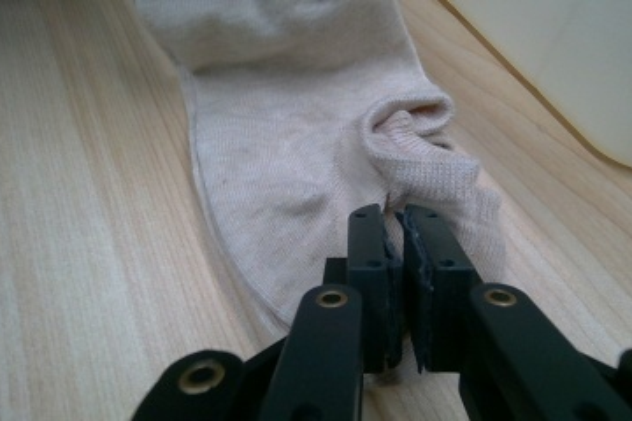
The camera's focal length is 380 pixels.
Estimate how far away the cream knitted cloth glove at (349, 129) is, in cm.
12.1
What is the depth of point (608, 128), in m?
0.13
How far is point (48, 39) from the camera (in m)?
0.16
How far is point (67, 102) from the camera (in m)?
0.14
